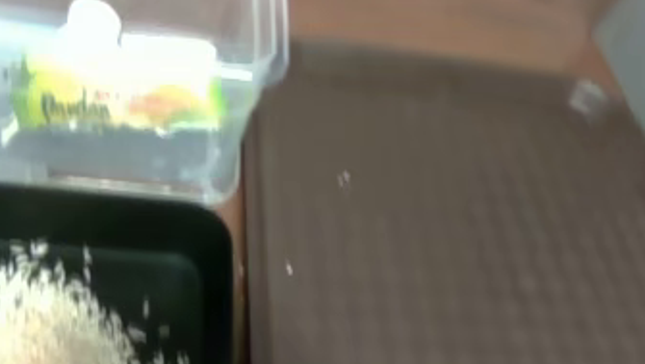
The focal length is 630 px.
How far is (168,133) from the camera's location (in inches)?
13.10

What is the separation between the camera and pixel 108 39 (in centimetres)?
37.4

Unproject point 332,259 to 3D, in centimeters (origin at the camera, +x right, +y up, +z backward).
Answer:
(0.4, -4.5, -36.5)

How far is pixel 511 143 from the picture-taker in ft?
1.547

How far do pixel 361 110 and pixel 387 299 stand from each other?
0.145 metres

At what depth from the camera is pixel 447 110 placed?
1.552ft

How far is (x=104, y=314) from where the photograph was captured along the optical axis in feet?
0.991

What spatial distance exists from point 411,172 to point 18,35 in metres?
0.276

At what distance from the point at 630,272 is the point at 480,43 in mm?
214

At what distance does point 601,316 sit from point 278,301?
0.655 feet

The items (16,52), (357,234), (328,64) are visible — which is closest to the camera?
(16,52)

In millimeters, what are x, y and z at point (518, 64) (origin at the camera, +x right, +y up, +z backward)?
(153, 93, -534)

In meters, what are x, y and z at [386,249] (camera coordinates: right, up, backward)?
(0.036, -0.040, -0.380)

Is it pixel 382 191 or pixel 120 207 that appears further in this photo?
pixel 382 191

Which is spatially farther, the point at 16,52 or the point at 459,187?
the point at 459,187

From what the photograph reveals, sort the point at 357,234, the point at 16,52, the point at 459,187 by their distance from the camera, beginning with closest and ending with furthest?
the point at 16,52
the point at 357,234
the point at 459,187

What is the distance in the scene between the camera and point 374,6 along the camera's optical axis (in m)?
0.529

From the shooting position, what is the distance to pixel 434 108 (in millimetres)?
470

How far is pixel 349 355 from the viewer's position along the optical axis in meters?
0.331

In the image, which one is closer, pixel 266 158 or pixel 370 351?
pixel 370 351

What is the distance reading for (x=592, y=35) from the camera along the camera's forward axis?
59.1 cm

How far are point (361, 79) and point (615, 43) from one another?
237 millimetres
